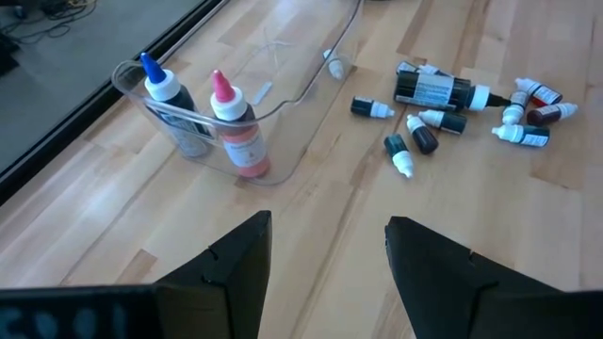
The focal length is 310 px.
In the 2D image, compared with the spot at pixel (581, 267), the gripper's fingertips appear higher.
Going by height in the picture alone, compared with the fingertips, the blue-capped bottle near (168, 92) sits higher.
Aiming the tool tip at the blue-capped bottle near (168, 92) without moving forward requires 13 centimetres to the left and 3 centimetres up.
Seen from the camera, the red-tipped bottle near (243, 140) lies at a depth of 27 centimetres.
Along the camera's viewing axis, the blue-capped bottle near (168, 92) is 27 centimetres out.
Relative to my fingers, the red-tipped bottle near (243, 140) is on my left.
